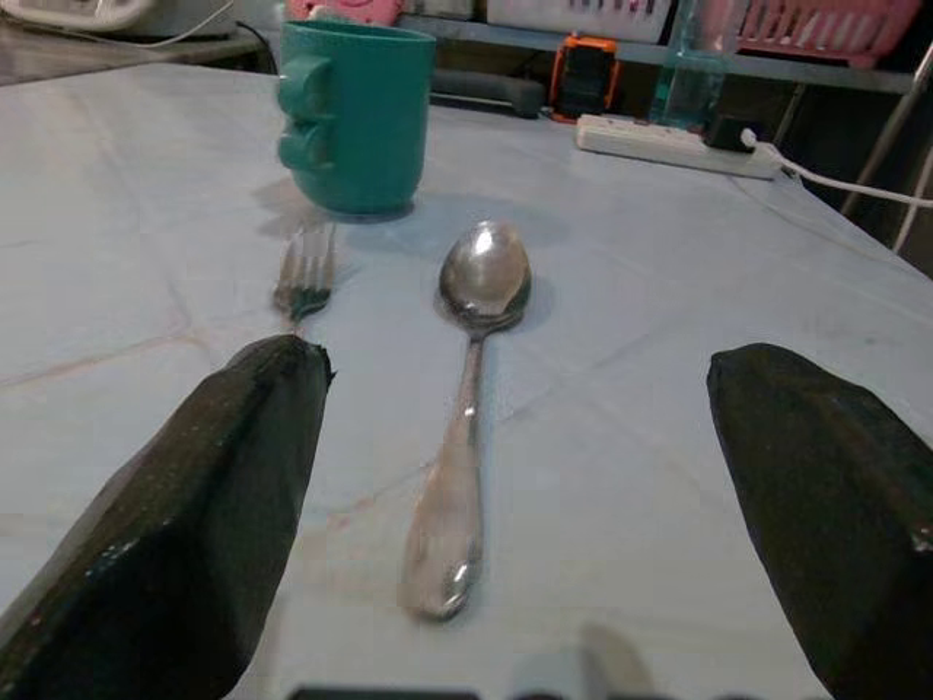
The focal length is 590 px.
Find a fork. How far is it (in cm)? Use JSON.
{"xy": [302, 269], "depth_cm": 26.7}
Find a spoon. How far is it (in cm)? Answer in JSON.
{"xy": [470, 366], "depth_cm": 21.8}
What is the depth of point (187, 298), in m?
0.24
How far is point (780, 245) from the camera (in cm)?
38.5
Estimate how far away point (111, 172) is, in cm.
36.0
